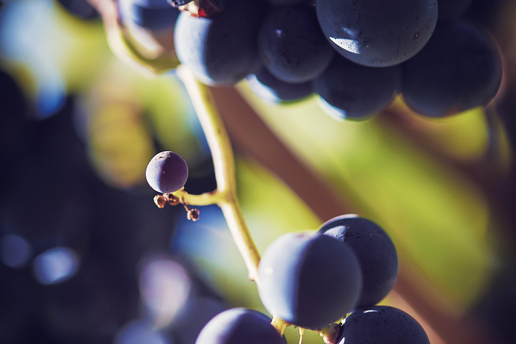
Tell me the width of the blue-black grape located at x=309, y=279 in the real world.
approximately 1.2 cm
